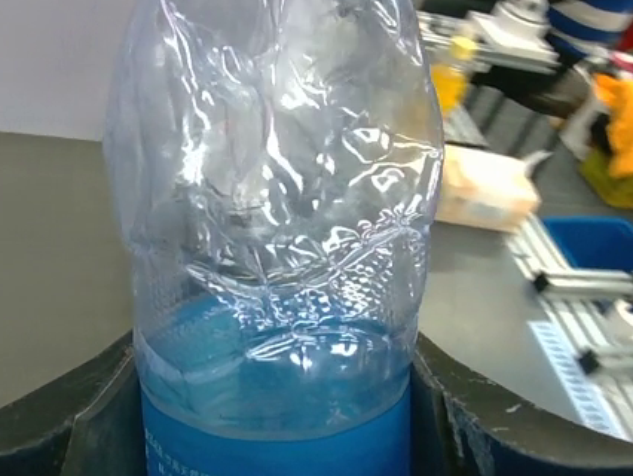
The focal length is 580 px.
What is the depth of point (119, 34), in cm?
70.6
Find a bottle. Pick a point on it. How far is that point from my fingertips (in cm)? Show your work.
Where the fingertips would meet: pixel (275, 324), depth ≈ 14.9 cm
Bottle: pixel (272, 145), depth ≈ 8.8 cm
Ahead = object depth − fingertip depth = 8.8 − 14.9 = -6.1 cm
Right of the fingertips ≈ -0.1 cm
Down from the fingertips ≈ -3.5 cm
Total distance = √(ahead² + right² + down²) = √((-6.1)² + (-0.1)² + (-3.5)²) = 7.0 cm
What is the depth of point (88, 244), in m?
0.64
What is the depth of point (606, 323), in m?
0.77
